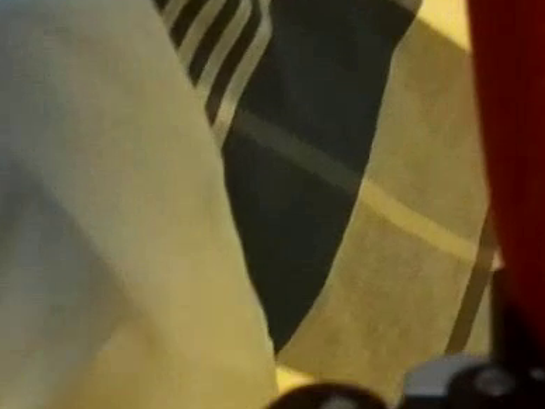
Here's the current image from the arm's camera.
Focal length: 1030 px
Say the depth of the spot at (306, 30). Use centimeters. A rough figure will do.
40 cm.
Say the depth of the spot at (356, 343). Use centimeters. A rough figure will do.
43 cm.
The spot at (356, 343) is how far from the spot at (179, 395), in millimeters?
99 mm.
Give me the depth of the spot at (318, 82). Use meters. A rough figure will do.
0.40 m.
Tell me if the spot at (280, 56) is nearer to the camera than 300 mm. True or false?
False.
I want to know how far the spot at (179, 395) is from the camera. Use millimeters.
355 mm.
